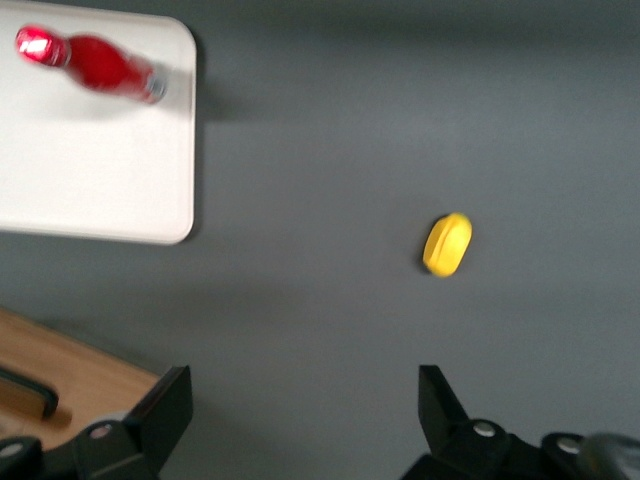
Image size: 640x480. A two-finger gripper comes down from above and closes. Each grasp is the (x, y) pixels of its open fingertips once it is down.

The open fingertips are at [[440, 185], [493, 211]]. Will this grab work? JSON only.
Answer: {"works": false, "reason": "misses"}

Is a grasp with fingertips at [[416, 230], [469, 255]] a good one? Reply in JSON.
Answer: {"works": true}

